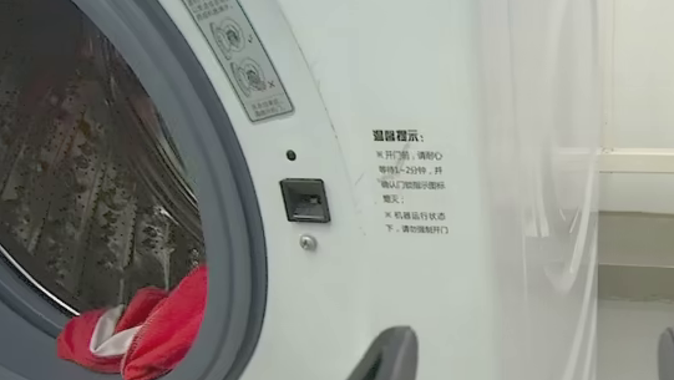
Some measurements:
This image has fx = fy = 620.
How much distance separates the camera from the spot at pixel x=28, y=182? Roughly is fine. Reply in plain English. 64 centimetres or so.
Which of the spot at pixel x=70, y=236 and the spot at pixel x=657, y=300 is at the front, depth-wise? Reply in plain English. Going with the spot at pixel x=70, y=236.
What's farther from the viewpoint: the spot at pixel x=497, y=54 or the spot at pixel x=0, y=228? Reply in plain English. It's the spot at pixel x=0, y=228.
